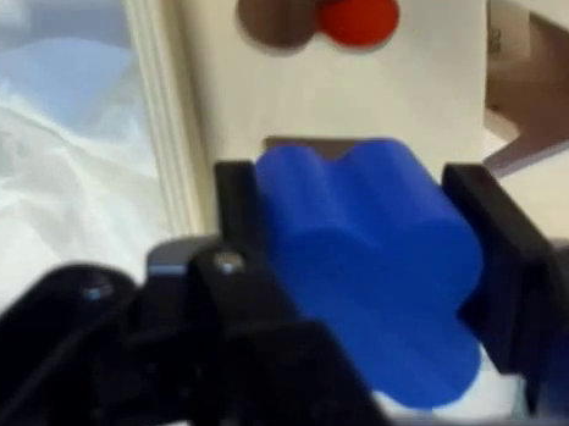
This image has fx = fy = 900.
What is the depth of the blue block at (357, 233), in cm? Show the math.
Actual size ≈ 5.1 cm
Opposite edges: (290, 147), (473, 381)
Size in pixels = √((473 − 290)² + (381 − 147)²) = 297 px
Depth = focal length × actual size ÷ size in pixels = 900 × 5.1 ÷ 297 = 15.5 cm
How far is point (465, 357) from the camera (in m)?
0.146
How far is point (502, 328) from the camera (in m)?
0.136
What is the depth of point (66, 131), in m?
0.359
